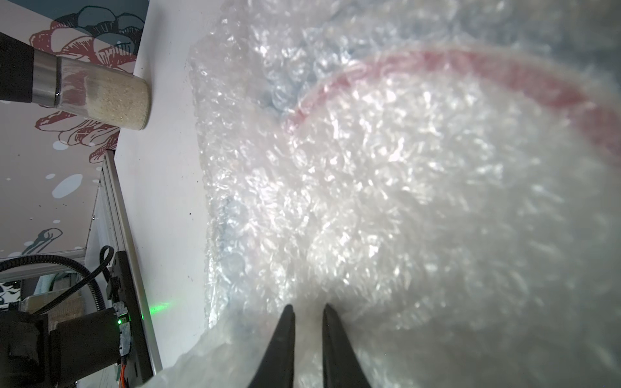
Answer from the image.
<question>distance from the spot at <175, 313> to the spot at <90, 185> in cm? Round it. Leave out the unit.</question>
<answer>42</answer>
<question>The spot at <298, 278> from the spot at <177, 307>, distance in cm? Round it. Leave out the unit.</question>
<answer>18</answer>
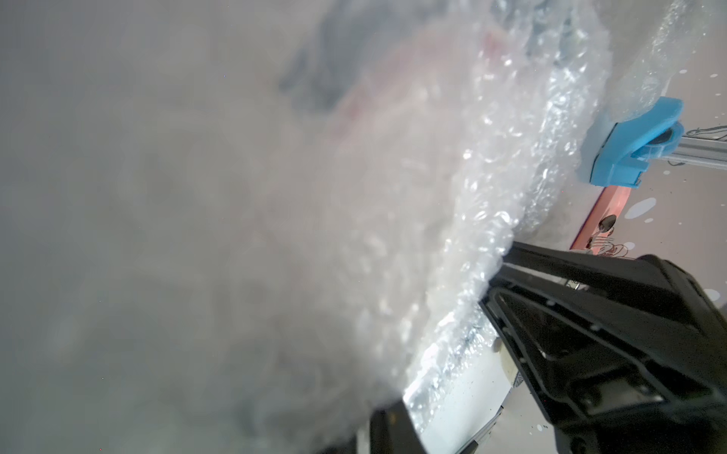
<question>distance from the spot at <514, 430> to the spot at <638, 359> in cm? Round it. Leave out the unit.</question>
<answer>78</answer>
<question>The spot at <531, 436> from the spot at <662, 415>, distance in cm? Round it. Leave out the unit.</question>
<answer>75</answer>
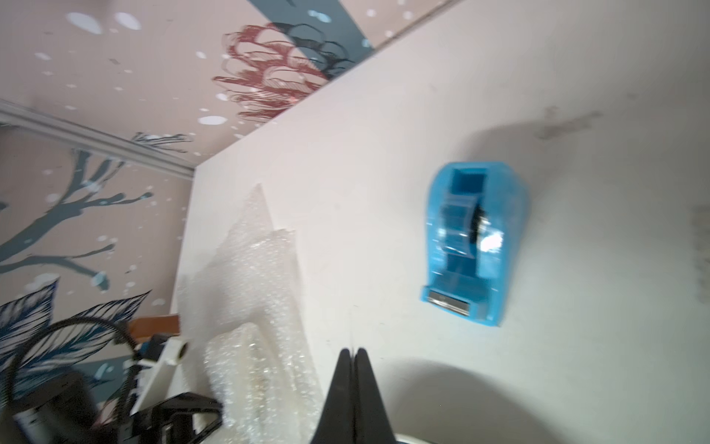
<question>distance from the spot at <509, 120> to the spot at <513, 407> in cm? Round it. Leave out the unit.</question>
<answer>19</answer>
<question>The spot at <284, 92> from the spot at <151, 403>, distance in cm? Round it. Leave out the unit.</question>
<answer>46</answer>
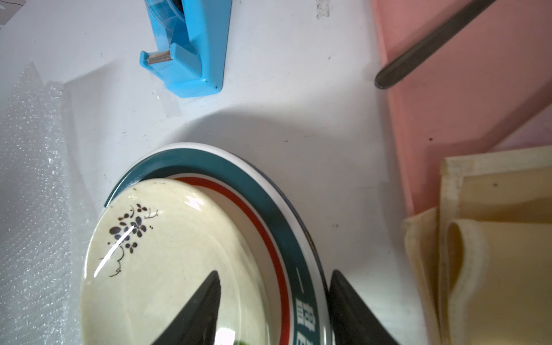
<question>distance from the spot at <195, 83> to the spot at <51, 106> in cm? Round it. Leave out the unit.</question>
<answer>28</answer>
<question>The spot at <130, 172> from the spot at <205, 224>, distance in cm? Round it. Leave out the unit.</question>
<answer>8</answer>
